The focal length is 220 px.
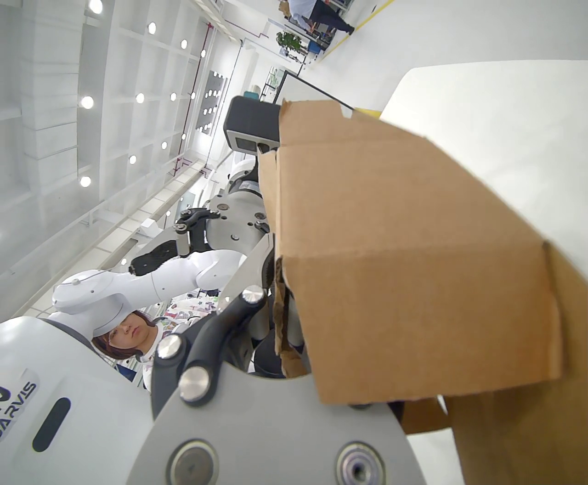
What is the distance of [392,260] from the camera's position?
0.210 ft

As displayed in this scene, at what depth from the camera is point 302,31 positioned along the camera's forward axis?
3.451 m

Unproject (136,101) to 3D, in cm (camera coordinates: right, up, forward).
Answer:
(-297.1, 243.6, 402.9)

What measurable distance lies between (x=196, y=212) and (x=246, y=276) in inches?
5.30

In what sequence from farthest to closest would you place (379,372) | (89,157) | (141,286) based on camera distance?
(89,157) → (141,286) → (379,372)

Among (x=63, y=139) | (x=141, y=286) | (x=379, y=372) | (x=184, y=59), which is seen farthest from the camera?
(x=184, y=59)

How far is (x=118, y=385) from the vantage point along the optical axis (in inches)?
13.89

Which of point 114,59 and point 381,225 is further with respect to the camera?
point 114,59

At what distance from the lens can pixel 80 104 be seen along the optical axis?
10.420 ft

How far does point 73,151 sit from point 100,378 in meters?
4.791

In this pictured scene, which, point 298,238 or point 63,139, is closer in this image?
point 298,238

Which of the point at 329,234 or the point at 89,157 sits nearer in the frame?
the point at 329,234

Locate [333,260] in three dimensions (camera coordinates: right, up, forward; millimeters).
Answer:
(13, -9, 63)

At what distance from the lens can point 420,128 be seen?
36.2cm

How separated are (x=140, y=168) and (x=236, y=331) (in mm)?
6179

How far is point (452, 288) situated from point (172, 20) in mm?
5826

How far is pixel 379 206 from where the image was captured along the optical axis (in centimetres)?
8.2

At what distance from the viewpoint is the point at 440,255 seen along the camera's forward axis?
0.066 metres

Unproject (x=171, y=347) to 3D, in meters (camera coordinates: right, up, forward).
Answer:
(-0.037, -0.038, 0.066)

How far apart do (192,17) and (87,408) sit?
6.135m

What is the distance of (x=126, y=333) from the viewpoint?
2.629 feet

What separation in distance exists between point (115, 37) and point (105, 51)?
0.905 ft

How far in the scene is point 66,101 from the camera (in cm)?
297.6
